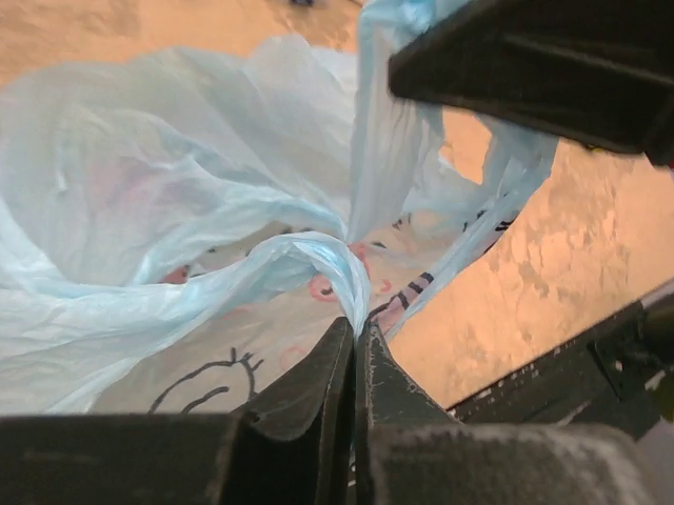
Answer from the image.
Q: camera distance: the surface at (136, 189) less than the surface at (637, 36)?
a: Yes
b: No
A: b
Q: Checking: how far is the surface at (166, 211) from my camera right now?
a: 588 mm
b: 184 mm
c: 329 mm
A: c
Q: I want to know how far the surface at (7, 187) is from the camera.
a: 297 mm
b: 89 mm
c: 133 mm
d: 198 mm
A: a
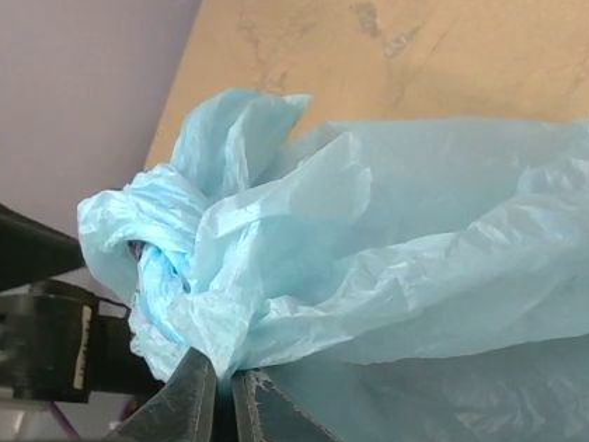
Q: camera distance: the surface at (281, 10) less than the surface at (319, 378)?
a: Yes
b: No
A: b
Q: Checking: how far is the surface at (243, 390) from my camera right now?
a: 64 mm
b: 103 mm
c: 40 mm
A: b
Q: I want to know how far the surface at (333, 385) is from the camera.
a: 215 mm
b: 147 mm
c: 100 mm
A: b
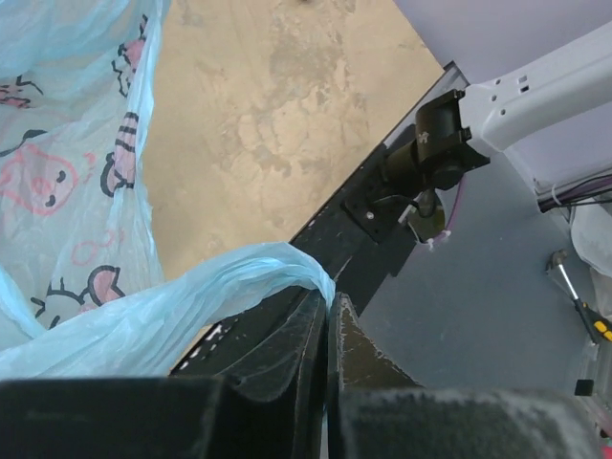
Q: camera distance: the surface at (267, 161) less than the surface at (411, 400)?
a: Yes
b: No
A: b
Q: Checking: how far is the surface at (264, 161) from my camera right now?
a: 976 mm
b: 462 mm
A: b
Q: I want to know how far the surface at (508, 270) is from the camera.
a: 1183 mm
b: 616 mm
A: b
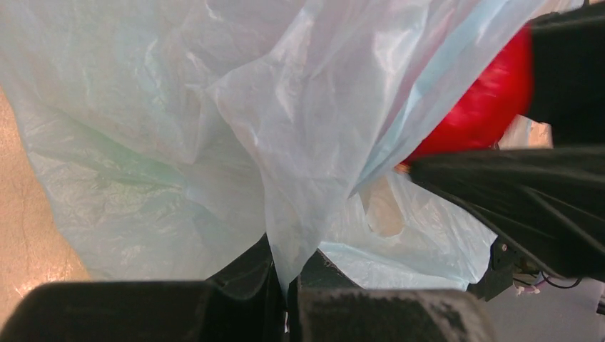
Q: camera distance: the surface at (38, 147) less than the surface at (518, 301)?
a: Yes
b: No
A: a
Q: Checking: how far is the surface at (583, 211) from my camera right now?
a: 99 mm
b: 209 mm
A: a
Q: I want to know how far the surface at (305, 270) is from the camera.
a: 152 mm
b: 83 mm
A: b
